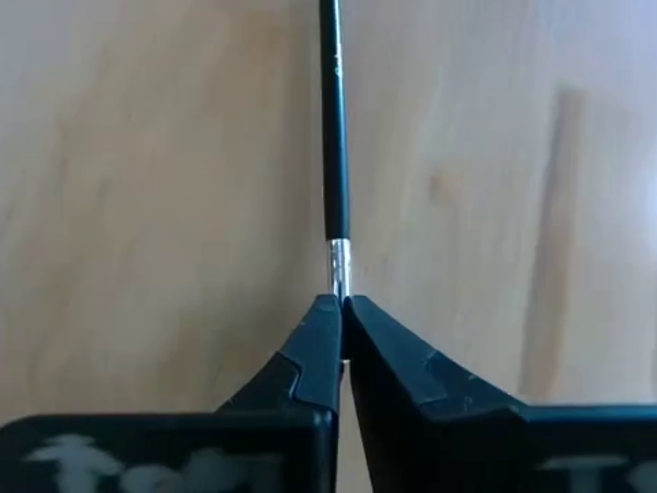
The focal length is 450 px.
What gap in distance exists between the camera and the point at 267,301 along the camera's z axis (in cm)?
11.3

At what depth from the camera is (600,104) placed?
148mm

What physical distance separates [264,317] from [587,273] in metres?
0.10

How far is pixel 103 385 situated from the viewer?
0.334ft

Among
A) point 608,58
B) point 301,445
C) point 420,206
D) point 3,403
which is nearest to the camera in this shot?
point 301,445

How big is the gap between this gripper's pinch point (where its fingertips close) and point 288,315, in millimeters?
16

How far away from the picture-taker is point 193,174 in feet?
0.38

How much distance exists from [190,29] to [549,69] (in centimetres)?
11.3

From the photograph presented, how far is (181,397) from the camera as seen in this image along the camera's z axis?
105 mm

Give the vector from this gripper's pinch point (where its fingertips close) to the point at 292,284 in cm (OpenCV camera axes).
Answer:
(-1.5, -0.8, 0.6)

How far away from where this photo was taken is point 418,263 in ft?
0.41

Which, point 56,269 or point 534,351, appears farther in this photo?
point 534,351

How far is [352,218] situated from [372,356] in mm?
51

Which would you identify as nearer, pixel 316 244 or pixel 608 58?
pixel 316 244

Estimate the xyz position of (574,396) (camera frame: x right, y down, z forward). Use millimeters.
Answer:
(69, 42, 128)

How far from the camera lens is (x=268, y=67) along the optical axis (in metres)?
0.12

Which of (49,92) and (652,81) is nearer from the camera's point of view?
(49,92)

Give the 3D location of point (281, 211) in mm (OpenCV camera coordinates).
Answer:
(-13, -9, 118)

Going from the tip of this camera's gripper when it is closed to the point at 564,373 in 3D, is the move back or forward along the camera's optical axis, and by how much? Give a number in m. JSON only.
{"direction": "forward", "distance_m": 0.019}

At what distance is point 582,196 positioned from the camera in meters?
0.14

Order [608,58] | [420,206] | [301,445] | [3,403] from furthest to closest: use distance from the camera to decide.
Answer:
1. [608,58]
2. [420,206]
3. [3,403]
4. [301,445]

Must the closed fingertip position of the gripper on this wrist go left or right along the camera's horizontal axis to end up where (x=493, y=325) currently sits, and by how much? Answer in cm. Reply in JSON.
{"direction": "right", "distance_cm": 4.0}

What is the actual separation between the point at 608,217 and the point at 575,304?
1.21 inches

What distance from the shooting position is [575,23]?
152 mm

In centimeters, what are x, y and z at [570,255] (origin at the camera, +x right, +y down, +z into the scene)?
(7.2, 0.3, 13.5)

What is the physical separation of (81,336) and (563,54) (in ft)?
0.55

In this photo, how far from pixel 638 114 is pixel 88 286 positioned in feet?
0.57
